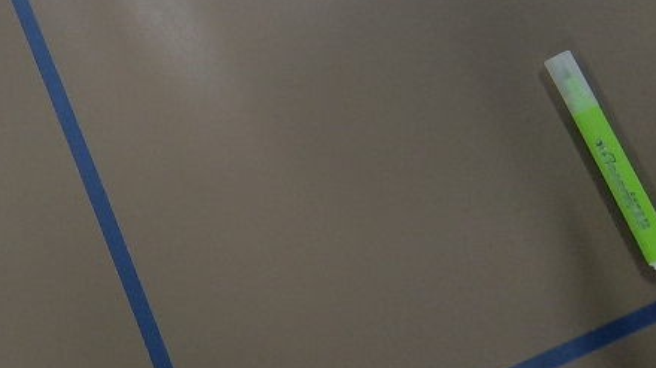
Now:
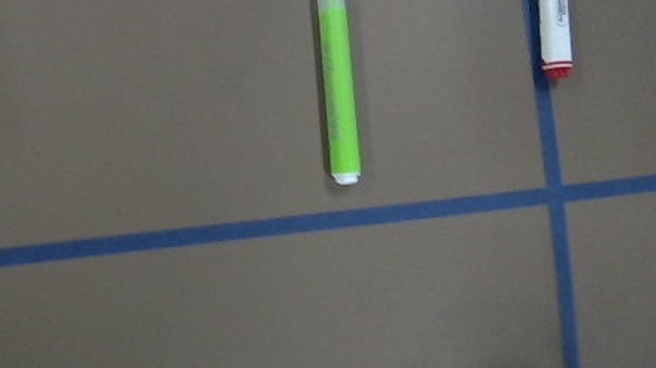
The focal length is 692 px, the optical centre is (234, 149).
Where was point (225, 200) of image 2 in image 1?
[555, 320]
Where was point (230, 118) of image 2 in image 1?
[529, 240]
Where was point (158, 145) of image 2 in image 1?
[472, 286]
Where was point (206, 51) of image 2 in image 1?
[482, 184]
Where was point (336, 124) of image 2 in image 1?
[635, 214]
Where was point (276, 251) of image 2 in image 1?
[623, 354]
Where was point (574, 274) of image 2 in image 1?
out of view
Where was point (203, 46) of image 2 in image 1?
[478, 181]
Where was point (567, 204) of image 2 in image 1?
out of view
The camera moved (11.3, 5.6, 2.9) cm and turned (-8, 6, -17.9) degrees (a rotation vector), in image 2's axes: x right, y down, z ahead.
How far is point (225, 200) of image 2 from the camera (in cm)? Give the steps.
Match in image 1: (555, 320)
Lens distortion: small
With the camera's turn undone = (555, 320) rotated by (8, -6, 17.9) degrees = (415, 290)
Shift in x = 415 - 225 = 190 px
Pixels from centre = 415 - 234 = 181 px
Depth = (focal length · move right - pixels from centre · move ahead) / shift = (692 · 11.3 - 181 · 2.9) / 190 = (7819.6 - 524.9) / 190 = 7294.7 / 190 = 38.4 cm
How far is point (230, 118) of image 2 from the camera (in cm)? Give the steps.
Match in image 1: (529, 240)
Lens distortion: small
With the camera's turn undone = (529, 240) rotated by (8, -6, 17.9) degrees = (419, 214)
Shift in x = 419 - 230 = 189 px
Pixels from centre = 419 - 234 = 185 px
Depth = (focal length · move right - pixels from centre · move ahead) / shift = (692 · 11.3 - 185 · 2.9) / 189 = (7819.6 - 536.5) / 189 = 7283.1 / 189 = 38.5 cm
